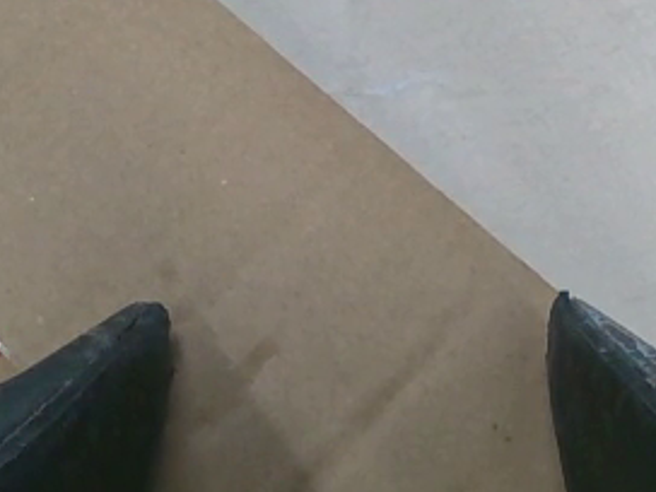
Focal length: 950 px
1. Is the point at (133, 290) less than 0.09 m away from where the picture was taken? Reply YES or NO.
NO
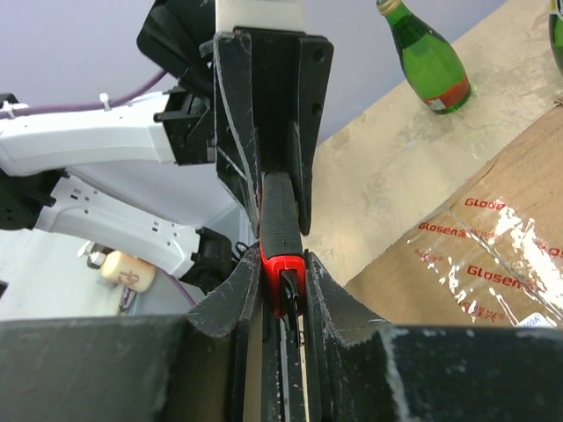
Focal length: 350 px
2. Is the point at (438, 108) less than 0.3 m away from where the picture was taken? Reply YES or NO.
NO
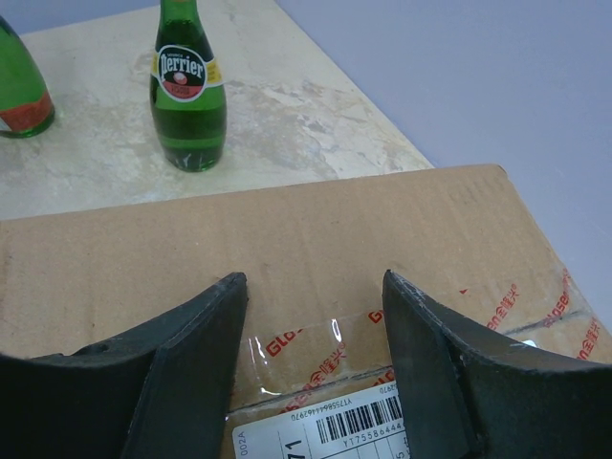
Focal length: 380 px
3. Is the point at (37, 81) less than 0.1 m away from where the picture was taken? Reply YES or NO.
NO
